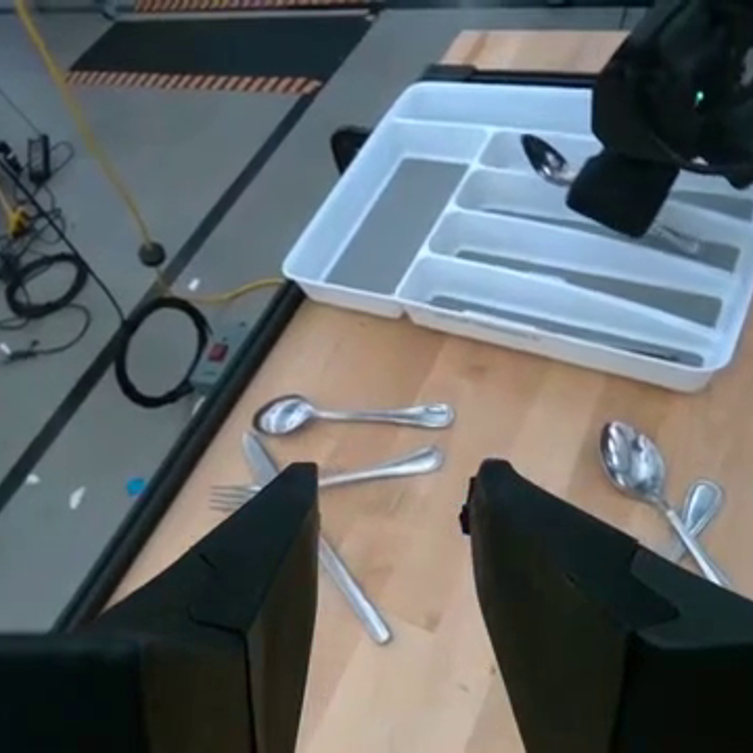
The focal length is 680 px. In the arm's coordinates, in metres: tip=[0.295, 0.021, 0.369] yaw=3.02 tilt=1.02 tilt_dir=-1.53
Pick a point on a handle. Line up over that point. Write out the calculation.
Handle: at (377, 636)
Going straight down, the gripper lands: below the picture
Offset right in the picture ≈ -0.079 m
Offset up in the picture ≈ 0.094 m
Picture right, in the arm's axes = (cos(yaw), sin(yaw)) = (cos(3.02), sin(3.02)) = (-0.993, 0.121)
Picture up, in the arm's axes = (-sin(yaw), cos(yaw)) = (-0.121, -0.993)
Move = offset right · picture right + offset up · picture up = -0.079 · (-0.993, 0.121) + 0.094 · (-0.121, -0.993) = (0.067, -0.103) m
New position = tip + move = (0.295, 0.021) + (0.067, -0.103) = (0.362, -0.082) m
Distance to move = √(0.067² + (-0.103)²) = 0.123 m
Already lined up (within 0.02 m)? 0.123 ≥ 0.02, so no
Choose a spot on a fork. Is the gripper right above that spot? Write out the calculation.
Fork: at (423, 461)
Going straight down, the gripper lands: below the picture
Offset right in the picture ≈ -0.036 m
Offset up in the picture ≈ 0.227 m
Picture right, in the arm's axes = (cos(yaw), sin(yaw)) = (cos(3.02), sin(3.02)) = (-0.993, 0.121)
Picture up, in the arm's axes = (-sin(yaw), cos(yaw)) = (-0.121, -0.993)
Move = offset right · picture right + offset up · picture up = -0.036 · (-0.993, 0.121) + 0.227 · (-0.121, -0.993) = (0.008, -0.230) m
New position = tip + move = (0.295, 0.021) + (0.008, -0.230) = (0.303, -0.209) m
Distance to move = √(0.008² + (-0.230)²) = 0.230 m
Lined up (within 0.02 m)? 0.230 ≥ 0.02, so no
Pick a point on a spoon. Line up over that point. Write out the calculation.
Spoon: at (632, 459)
Going straight down, the gripper lands: below the picture
Offset right in the picture ≈ 0.113 m
Offset up in the picture ≈ 0.196 m
Picture right, in the arm's axes = (cos(yaw), sin(yaw)) = (cos(3.02), sin(3.02)) = (-0.993, 0.121)
Picture up, in the arm's axes = (-sin(yaw), cos(yaw)) = (-0.121, -0.993)
Move = offset right · picture right + offset up · picture up = 0.113 · (-0.993, 0.121) + 0.196 · (-0.121, -0.993) = (-0.136, -0.181) m
New position = tip + move = (0.295, 0.021) + (-0.136, -0.181) = (0.159, -0.160) m
Distance to move = √((-0.136)² + (-0.181)²) = 0.226 m
Already lined up (within 0.02 m)? 0.226 ≥ 0.02, so no
